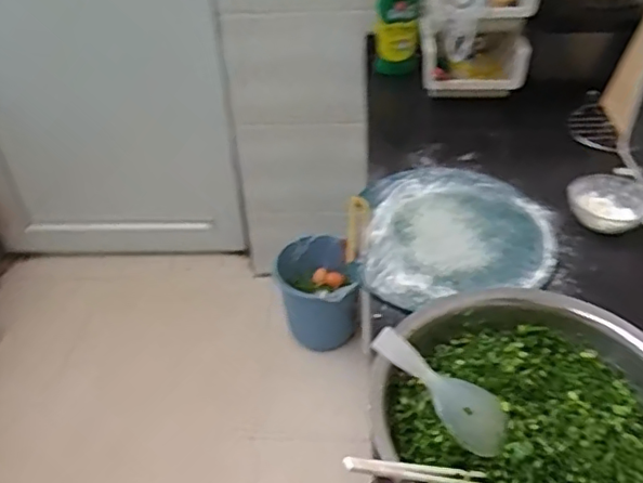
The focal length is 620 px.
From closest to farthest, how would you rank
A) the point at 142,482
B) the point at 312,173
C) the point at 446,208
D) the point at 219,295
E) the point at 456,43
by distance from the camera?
the point at 446,208
the point at 456,43
the point at 142,482
the point at 312,173
the point at 219,295

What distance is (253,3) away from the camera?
5.342 ft

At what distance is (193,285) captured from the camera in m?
2.123

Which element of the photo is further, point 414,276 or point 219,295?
point 219,295

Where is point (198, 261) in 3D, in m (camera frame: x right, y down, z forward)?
(-0.432, 0.071, 2.181)

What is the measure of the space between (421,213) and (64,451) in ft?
3.991

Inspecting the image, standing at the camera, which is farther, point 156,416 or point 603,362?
point 156,416

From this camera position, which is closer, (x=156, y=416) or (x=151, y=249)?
(x=156, y=416)

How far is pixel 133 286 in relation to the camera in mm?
2105

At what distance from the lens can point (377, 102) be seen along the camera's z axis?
1514 mm

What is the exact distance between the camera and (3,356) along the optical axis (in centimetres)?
181.5

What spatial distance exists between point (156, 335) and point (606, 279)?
145.2 centimetres

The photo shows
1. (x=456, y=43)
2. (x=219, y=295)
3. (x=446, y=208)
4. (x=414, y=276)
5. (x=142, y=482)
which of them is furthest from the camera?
(x=219, y=295)

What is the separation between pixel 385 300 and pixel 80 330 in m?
1.361

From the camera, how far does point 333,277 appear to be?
6.113ft

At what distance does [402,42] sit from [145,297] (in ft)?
3.915

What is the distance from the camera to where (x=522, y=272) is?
96.0 centimetres

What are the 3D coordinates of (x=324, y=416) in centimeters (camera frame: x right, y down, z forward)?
(0.7, 47.6, 168.2)

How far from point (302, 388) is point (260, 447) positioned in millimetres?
205

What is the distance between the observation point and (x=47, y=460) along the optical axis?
1.627 m

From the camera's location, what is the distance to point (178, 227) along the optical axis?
85.82 inches

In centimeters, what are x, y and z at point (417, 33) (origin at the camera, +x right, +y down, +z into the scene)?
(21.4, -46.5, 142.4)

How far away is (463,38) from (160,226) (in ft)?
4.352
